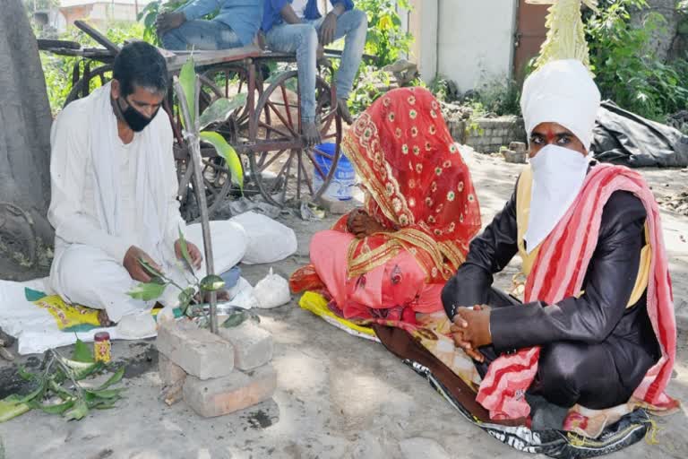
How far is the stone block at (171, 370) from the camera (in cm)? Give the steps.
Edges: (158, 354), (185, 376)
Real size ≈ 13.7 cm
Apparent size = √((185 − 158)² + (376 − 354)²) = 35 px
Focal length ≈ 650 px
Distance from the camera = focal length × real size / apparent size = 650 × 13.7 / 35 = 254.4 cm
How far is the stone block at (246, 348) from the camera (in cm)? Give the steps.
Edges: (241, 323), (262, 366)
Real size ≈ 17.7 cm
Apparent size = √((262 − 241)² + (366 − 323)²) = 48 px
Distance from the camera = focal length × real size / apparent size = 650 × 17.7 / 48 = 239.7 cm
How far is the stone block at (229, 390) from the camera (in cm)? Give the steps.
Edges: (183, 399), (276, 385)
Real size ≈ 34.4 cm
Apparent size = √((276 − 183)² + (399 − 385)²) = 94 px
Distance from the camera = focal length × real size / apparent size = 650 × 34.4 / 94 = 237.9 cm
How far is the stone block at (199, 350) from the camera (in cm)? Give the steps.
Edges: (157, 329), (233, 370)
Real size ≈ 30.9 cm
Apparent size = √((233 − 157)² + (370 − 329)²) = 86 px
Distance from the camera = focal length × real size / apparent size = 650 × 30.9 / 86 = 233.5 cm
